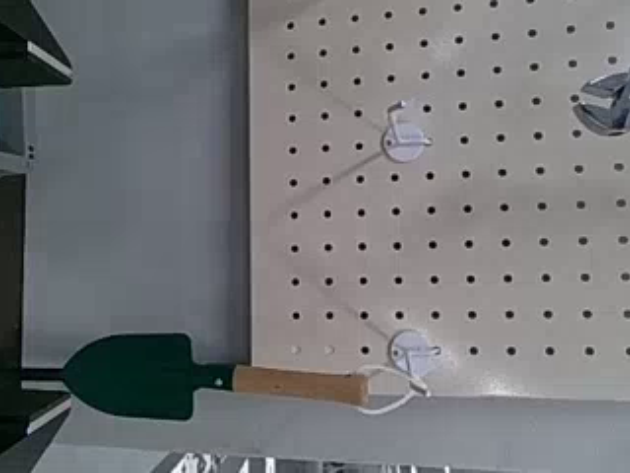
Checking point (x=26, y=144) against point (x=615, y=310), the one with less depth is point (x=26, y=144).
